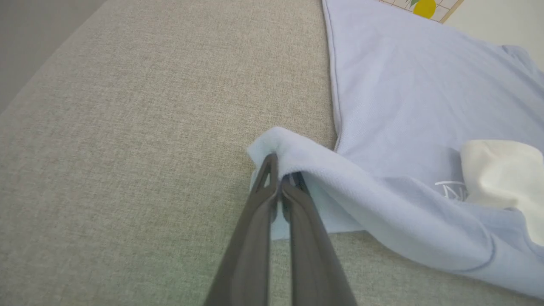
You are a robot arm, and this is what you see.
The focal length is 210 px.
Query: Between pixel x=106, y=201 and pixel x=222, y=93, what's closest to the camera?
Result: pixel x=106, y=201
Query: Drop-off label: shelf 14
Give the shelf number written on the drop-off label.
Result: The drop-off label says shelf 14.
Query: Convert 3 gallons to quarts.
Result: 12 quarts
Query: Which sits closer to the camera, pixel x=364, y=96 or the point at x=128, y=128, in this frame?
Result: point at x=128, y=128
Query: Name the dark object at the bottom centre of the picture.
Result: It is a gripper with two dark fingers.
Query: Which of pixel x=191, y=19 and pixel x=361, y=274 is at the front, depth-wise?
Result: pixel x=361, y=274
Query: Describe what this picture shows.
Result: A dark two-fingered gripper is pinching part of a pale blue garment that lies on a beige, woven-looking fabric surface.
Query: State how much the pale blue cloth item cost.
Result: Can't tell from the photo.
